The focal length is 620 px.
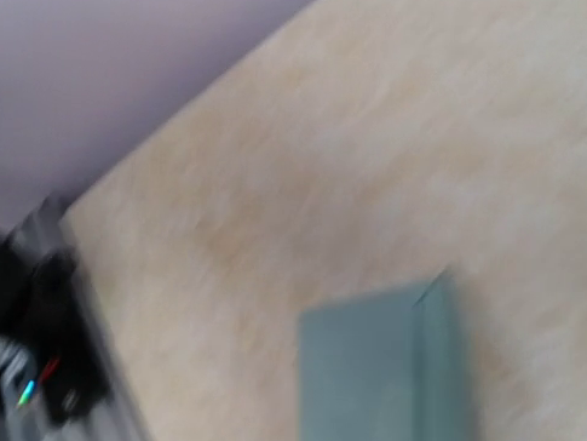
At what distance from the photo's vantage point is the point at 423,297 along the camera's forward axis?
1.388 feet

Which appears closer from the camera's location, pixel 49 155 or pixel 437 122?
pixel 437 122

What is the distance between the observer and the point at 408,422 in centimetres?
37.6

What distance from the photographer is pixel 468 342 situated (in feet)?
1.276

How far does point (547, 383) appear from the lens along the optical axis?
0.350m

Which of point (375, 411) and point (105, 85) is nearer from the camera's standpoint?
point (375, 411)

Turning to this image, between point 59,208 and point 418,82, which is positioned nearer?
point 418,82

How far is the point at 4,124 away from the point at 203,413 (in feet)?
1.378

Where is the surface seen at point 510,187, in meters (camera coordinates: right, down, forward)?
(0.159, -0.025, 0.441)

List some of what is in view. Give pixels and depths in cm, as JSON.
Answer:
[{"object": "envelope", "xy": [393, 410], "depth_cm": 38.6}]

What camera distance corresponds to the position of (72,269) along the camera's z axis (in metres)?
0.619

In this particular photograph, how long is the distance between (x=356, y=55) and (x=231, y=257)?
24.3cm

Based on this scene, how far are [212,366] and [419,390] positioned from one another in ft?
0.556

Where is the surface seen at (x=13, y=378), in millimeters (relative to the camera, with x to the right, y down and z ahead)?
(-282, 159, 578)

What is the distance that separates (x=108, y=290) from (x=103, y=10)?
0.305 m

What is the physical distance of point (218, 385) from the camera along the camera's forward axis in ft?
1.513

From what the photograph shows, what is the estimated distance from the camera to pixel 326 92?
1.967 ft

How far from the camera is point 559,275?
38.5 centimetres
